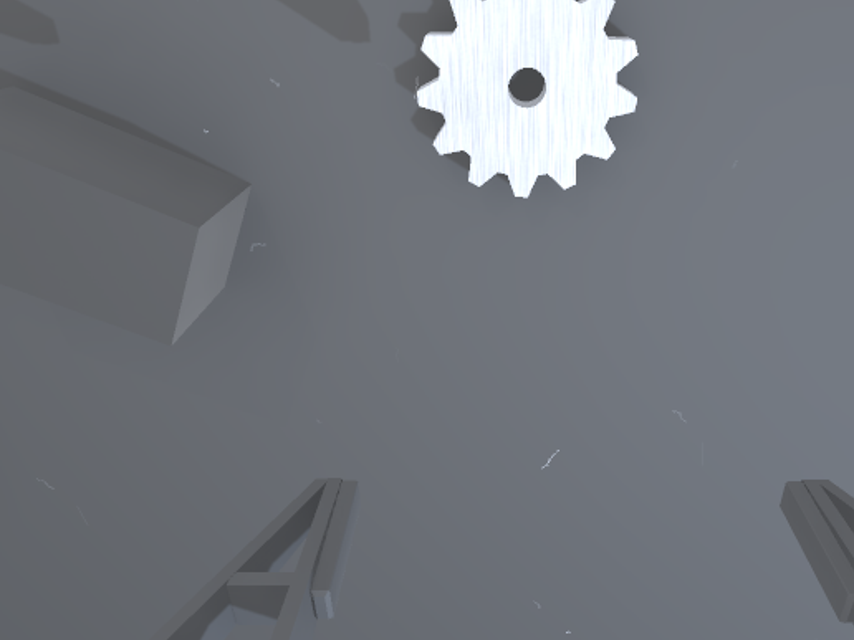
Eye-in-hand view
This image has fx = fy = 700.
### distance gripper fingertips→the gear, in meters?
0.109 m.

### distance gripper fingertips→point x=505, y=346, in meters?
0.113 m.

